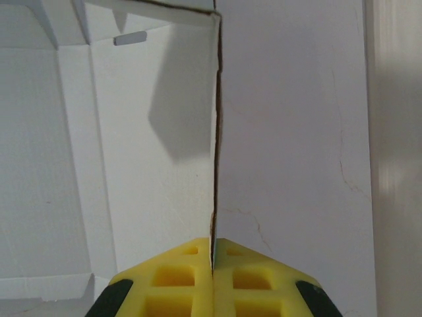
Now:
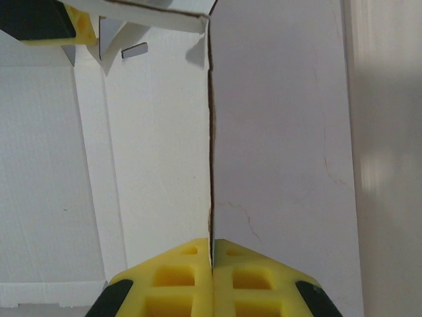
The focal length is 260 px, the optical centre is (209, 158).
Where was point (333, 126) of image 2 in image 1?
[351, 129]
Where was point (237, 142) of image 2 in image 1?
[248, 145]
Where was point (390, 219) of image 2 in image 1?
[410, 230]
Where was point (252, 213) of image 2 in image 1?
[262, 220]
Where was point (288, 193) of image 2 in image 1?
[301, 200]
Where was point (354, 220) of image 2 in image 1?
[370, 228]
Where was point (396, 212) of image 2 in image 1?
[417, 222]
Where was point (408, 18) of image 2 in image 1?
out of view
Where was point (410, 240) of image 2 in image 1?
out of view
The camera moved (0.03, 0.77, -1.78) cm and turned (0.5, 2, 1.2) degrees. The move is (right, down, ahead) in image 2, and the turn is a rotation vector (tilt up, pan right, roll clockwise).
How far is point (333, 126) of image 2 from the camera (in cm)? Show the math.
Same point in image 1: (351, 129)
Lens distortion: small
With the camera's turn undone = (351, 129) rotated by (-0.5, -2, -1.2) degrees = (339, 129)
Disparity in x = 339 - 333 = 6 px, too small to triangulate
Estimated depth: about 43.9 cm
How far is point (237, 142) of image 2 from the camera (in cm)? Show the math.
Same point in image 1: (248, 145)
Lens distortion: small
With the camera's turn undone = (248, 145) rotated by (-0.5, -2, -1.2) degrees = (238, 147)
Disparity in y = 147 - 142 = 5 px, too small to triangulate
Estimated depth: about 36.2 cm
